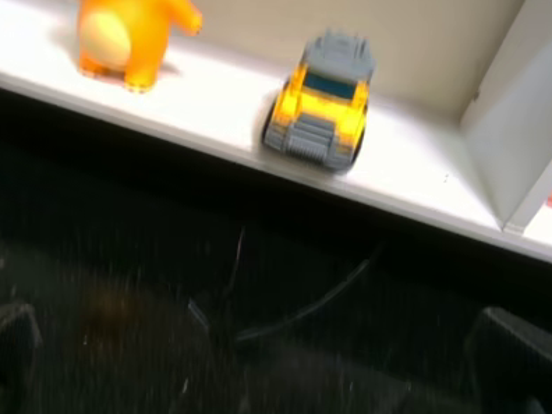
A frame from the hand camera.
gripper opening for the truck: 5.4 cm
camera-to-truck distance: 27.3 cm
